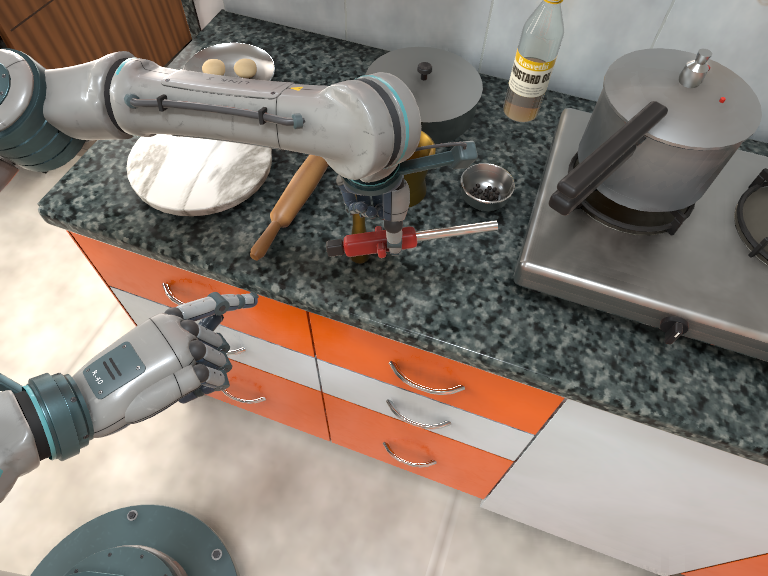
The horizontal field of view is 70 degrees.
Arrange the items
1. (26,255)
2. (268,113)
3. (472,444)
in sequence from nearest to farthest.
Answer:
1. (268,113)
2. (472,444)
3. (26,255)

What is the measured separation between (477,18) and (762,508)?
0.967m

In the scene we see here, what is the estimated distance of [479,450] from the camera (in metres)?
1.120

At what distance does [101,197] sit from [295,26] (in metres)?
0.562

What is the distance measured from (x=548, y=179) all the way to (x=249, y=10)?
773 mm

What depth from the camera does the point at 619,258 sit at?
0.762 meters

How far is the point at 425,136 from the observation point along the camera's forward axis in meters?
0.878

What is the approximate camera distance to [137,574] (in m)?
1.248

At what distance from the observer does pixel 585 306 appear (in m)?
0.818

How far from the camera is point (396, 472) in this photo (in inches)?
59.95

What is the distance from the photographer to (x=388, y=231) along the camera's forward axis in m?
0.615

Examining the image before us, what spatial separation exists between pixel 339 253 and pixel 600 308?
14.70 inches

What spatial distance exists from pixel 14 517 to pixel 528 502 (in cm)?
131.1

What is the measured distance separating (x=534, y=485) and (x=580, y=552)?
410 mm

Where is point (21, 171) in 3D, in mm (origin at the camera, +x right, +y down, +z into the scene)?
(-1379, -443, 2097)

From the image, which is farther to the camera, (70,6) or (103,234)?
(70,6)

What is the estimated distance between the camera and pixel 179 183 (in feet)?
2.931

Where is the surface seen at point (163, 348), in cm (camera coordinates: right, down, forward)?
(-17.3, 4.8, 43.3)

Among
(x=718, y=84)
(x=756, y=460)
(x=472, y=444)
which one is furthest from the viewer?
(x=472, y=444)

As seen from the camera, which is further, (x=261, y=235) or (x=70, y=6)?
(x=70, y=6)

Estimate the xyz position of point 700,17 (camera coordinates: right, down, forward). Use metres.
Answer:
(0.513, -0.439, 0.894)

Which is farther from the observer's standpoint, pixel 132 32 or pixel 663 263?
pixel 132 32

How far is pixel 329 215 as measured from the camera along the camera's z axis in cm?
90.1
